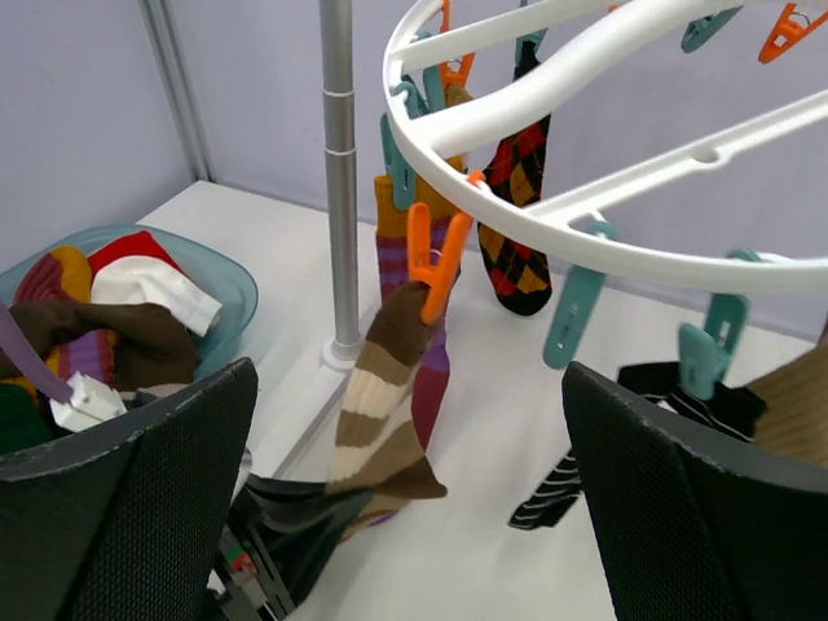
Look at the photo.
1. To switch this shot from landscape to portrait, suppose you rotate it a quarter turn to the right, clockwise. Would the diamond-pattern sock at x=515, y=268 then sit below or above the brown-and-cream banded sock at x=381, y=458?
Below
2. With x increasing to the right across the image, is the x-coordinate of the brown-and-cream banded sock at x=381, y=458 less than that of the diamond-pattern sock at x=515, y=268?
Yes
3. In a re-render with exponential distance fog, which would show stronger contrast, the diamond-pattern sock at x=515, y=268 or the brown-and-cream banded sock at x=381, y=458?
The brown-and-cream banded sock
